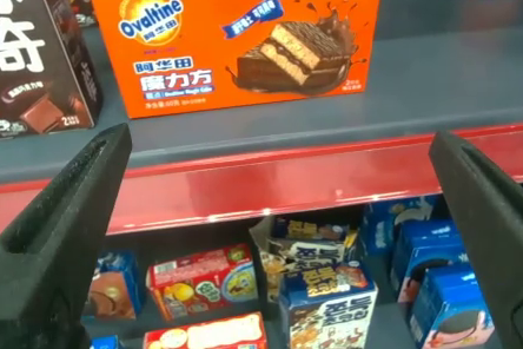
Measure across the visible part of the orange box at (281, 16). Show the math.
Real size ~ 17.3 cm
Edge pixels: (104, 37), (377, 6)
Apparent size = sqrt((377 - 104)**2 + (37 - 6)**2) = 275 px
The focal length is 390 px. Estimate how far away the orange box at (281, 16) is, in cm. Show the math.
Distance = focal length * real size / apparent size = 390 * 17.3 / 275 = 24.5 cm
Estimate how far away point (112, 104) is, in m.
0.299
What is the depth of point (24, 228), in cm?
8.2
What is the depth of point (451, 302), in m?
0.477
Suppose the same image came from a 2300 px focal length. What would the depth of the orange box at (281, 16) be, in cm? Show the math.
Distance = focal length * real size / apparent size = 2300 * 17.3 / 275 = 144.7 cm
